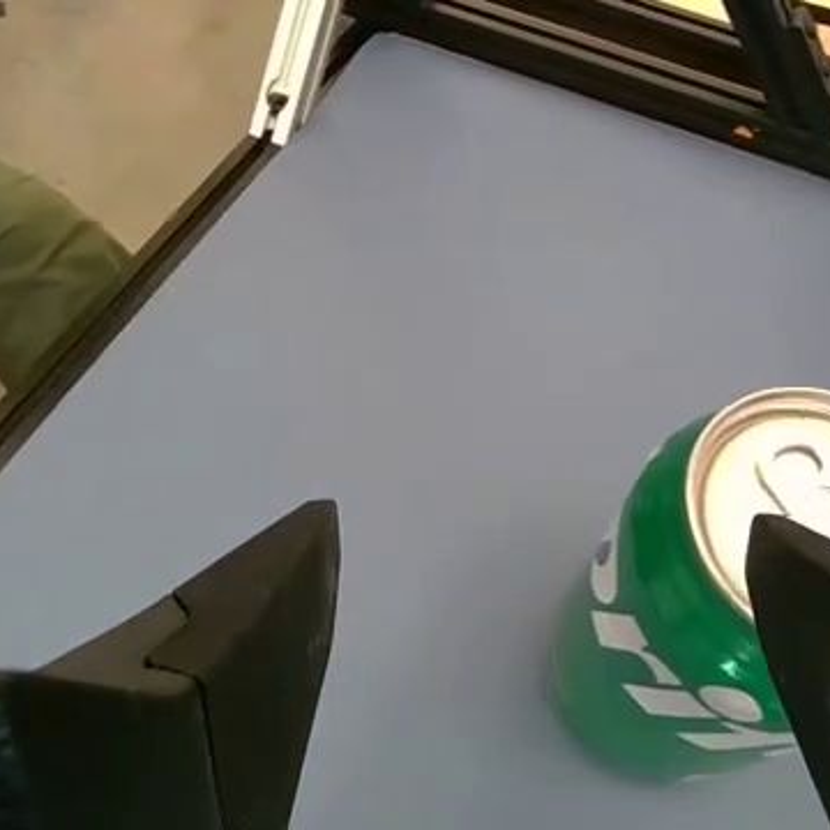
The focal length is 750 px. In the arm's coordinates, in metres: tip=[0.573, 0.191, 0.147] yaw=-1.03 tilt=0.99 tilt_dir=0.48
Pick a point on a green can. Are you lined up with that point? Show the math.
Green can: at (685, 605)
Going straight down, the gripper lands at: (473, 750)
Offset right in the image: about 0.029 m
Offset up in the image: about 0.001 m
Image right, in the arm's axes = (cos(yaw), sin(yaw)) = (cos(-1.03), sin(-1.03)) = (0.515, -0.857)
Image up, in the arm's axes = (-sin(yaw), cos(yaw)) = (0.857, 0.515)
Move = offset right * image right + offset up * image up = 0.029 * (0.515, -0.857) + 0.001 * (0.857, 0.515) = (0.016, -0.024) m
Goal = tip + move = (0.573, 0.191) + (0.016, -0.024) = (0.589, 0.167) m
Length of the move = sqrt(0.016^2 + (-0.024)^2) = 0.029 m
Lined up (within 0.02 m)? 0.029 >= 0.02, so no
